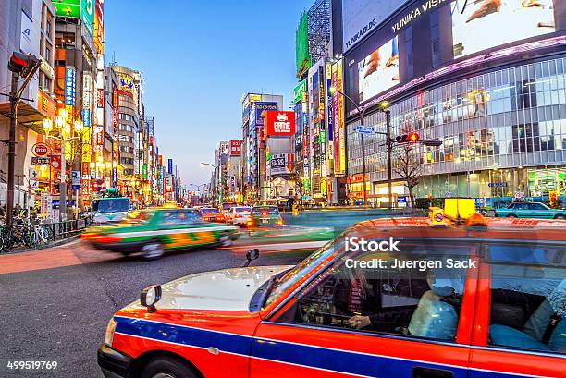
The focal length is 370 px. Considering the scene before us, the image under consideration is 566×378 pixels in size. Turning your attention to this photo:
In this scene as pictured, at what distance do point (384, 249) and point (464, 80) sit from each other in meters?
57.1

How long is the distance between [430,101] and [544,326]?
60.4m

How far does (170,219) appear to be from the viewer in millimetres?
12062

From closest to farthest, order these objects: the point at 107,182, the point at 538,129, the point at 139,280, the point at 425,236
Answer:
the point at 425,236 < the point at 139,280 < the point at 538,129 < the point at 107,182

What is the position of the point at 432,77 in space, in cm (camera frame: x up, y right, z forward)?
(1699, 2267, 5544)

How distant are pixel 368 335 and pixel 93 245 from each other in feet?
36.2

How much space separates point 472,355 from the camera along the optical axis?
184 cm

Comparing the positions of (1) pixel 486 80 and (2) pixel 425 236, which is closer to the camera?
(2) pixel 425 236

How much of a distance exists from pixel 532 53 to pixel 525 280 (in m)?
54.3

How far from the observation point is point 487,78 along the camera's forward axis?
4847 centimetres

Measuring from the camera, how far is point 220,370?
2324 mm

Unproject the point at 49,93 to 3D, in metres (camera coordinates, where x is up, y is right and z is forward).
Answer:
(9.99, -24.50, 38.31)

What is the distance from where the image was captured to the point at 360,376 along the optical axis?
198 centimetres

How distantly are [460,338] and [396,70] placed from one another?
69.5 m

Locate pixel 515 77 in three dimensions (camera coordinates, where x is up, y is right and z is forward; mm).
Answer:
(14084, 29274, 45969)

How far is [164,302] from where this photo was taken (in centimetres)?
290

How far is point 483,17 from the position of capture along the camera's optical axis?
4916cm

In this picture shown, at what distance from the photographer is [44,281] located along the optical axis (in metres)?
8.57

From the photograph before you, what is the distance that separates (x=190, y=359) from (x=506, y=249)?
2.06m

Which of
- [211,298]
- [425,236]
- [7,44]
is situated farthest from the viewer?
[7,44]

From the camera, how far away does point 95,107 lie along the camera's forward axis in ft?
189

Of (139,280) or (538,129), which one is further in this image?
(538,129)

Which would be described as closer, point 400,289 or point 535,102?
point 400,289
